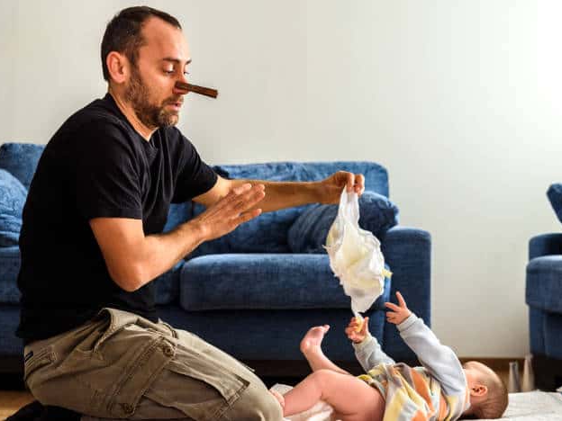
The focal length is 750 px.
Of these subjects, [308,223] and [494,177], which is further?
[494,177]

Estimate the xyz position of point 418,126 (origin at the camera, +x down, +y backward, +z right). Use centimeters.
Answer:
(-45, -407, 74)

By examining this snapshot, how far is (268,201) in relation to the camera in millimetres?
2185

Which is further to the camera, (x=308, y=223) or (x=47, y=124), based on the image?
(x=47, y=124)

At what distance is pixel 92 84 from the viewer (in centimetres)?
413

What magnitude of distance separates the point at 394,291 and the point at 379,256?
87cm

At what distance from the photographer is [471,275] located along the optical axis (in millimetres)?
4000

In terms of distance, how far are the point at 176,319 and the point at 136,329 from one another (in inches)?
54.8

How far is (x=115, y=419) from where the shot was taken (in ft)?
5.09

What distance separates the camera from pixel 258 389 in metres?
1.58

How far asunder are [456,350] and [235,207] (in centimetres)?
258

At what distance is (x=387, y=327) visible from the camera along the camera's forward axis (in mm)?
2958

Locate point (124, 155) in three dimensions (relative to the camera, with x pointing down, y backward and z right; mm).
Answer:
(-117, -1597, -331)

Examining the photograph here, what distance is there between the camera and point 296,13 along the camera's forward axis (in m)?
4.11

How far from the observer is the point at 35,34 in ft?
13.5

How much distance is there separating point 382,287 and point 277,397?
481 mm

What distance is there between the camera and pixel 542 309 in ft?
9.58

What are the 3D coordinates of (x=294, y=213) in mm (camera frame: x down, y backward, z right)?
(15, -3543, 61)

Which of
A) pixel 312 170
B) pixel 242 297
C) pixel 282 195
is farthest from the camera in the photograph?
pixel 312 170

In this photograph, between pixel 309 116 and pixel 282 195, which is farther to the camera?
pixel 309 116

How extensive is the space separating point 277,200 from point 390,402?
2.11 feet

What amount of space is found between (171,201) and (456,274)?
7.70ft

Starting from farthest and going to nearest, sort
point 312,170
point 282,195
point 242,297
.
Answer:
point 312,170, point 242,297, point 282,195
